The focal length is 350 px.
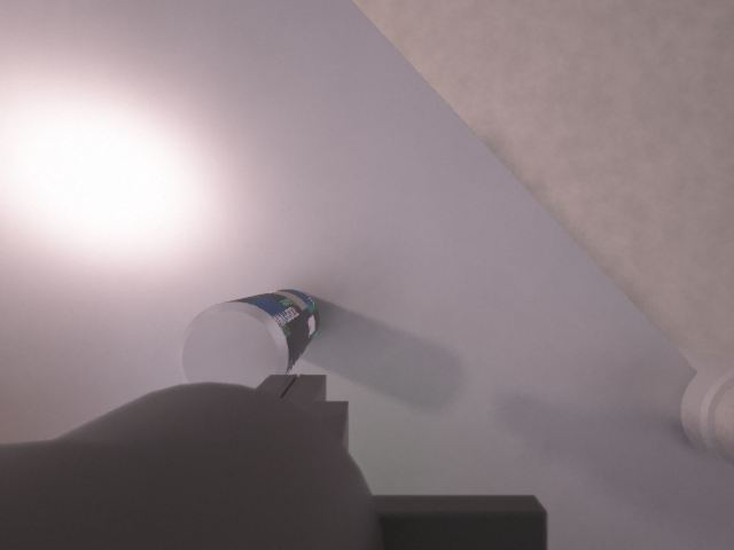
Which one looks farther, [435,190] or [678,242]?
[678,242]

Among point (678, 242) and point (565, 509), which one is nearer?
point (565, 509)

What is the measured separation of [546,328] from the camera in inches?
11.90

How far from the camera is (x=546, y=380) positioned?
30.3cm

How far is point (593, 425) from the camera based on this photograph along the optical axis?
11.96 inches

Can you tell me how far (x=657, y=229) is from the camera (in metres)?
1.035

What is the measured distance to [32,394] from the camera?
29.5cm

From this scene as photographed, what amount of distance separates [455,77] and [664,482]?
3.432 feet

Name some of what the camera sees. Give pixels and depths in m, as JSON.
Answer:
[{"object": "can", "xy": [248, 338], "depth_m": 0.164}]

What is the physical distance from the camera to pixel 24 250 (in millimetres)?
294

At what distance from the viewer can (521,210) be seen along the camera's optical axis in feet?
0.988

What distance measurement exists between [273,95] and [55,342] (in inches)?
10.99

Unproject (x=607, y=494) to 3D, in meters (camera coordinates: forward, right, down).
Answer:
(0.304, 0.210, 0.192)

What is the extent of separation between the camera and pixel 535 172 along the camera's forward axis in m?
1.027

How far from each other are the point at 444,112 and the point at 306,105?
0.387 ft

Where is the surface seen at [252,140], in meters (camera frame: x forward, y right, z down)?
(0.297, -0.097, -0.115)

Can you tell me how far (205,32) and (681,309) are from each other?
1.344 metres
